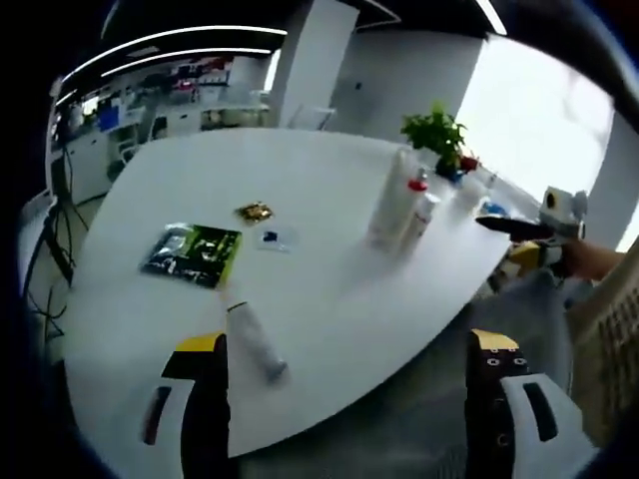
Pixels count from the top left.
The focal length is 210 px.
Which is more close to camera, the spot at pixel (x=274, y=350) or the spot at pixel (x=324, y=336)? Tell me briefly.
the spot at pixel (x=274, y=350)
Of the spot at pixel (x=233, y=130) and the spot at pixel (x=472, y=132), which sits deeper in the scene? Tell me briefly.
It's the spot at pixel (x=472, y=132).
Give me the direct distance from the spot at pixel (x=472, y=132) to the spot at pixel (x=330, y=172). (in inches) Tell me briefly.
roughly 87.4 inches
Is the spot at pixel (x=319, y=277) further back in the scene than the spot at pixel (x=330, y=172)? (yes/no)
No.
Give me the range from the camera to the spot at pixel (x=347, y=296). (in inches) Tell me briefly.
Roughly 11.5 inches from the viewpoint.
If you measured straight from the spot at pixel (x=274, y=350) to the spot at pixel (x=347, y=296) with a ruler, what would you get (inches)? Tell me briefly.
Roughly 5.3 inches.
